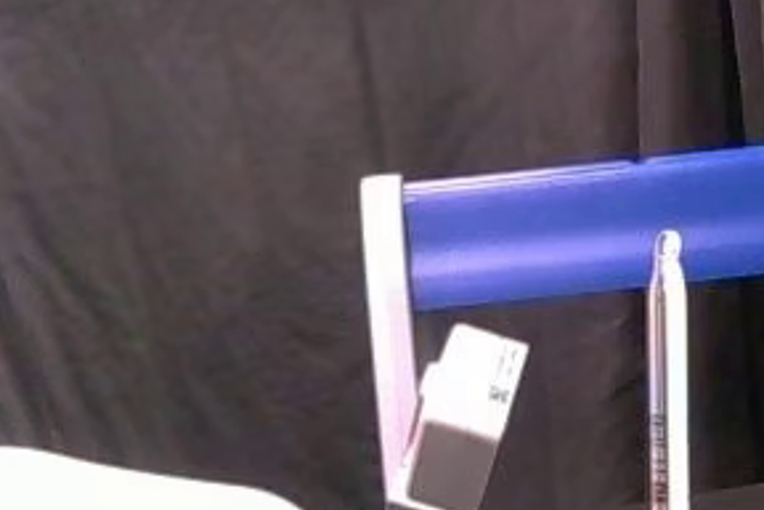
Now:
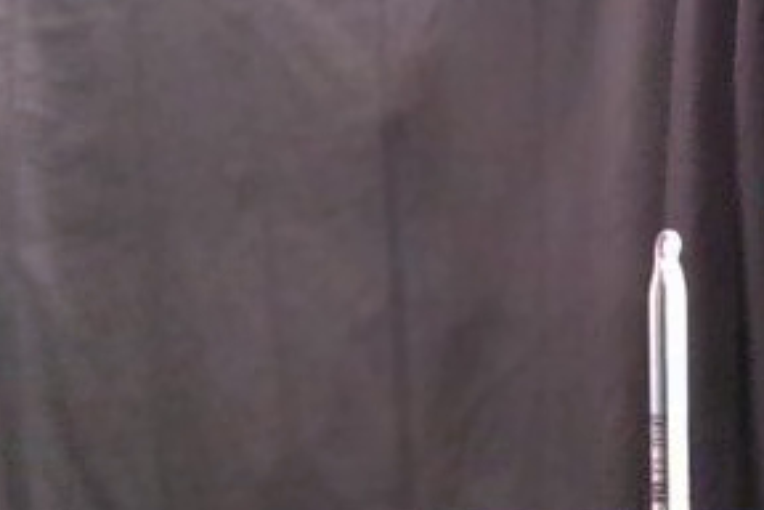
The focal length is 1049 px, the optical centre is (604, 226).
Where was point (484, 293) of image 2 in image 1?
[451, 31]
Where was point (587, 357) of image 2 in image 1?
[566, 85]
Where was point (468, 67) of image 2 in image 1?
out of view
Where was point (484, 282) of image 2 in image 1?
[450, 20]
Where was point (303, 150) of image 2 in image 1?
out of view
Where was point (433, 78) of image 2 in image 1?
out of view
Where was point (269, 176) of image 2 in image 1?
out of view
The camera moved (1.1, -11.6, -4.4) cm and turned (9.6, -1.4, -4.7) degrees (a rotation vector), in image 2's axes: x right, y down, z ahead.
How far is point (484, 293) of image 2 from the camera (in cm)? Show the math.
Same point in image 1: (451, 31)
Lens distortion: small
Corrected for the turn = (451, 31) rotated by (-9.6, 1.4, 4.7) degrees = (489, 199)
Parallax in y = 199 - 293 = -94 px
Pixels from centre = 199 - 226 = -27 px
Depth = (focal length · move down - pixels from centre · move ahead) / parallax = (1049 · (-11.6) - (-27) · (-4.4)) / (-94) = (-12168.4 - 118.8) / (-94) = -12287.2 / (-94) = 130.7 cm
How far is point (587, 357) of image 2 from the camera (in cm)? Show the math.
Same point in image 1: (566, 85)
Lens distortion: small
Corrected for the turn = (566, 85) rotated by (-9.6, 1.4, 4.7) degrees = (596, 260)
Parallax in y = 260 - 357 = -97 px
Pixels from centre = 260 - 226 = 34 px
Depth = (focal length · move down - pixels from centre · move ahead) / parallax = (1049 · (-11.6) - 34 · (-4.4)) / (-97) = (-12168.4 - (-149.6)) / (-97) = -12018.8 / (-97) = 123.9 cm
